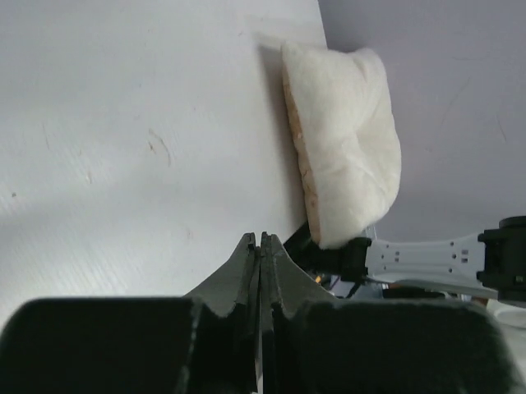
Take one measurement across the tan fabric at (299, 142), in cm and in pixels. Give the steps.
Real span ≈ 29.7 cm
Edge pixels: (286, 70), (319, 241)
Span in the image = √((319 - 286)² + (241 - 70)²) = 174 px
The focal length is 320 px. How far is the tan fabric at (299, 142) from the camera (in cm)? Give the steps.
Distance from the camera = focal length · real span / span in the image = 320 · 29.7 / 174 = 54.6 cm
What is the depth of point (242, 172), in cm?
49.3
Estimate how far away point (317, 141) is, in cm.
52.7
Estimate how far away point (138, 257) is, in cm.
36.1
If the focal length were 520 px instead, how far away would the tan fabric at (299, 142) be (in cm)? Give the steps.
Distance from the camera = focal length · real span / span in the image = 520 · 29.7 / 174 = 88.8 cm
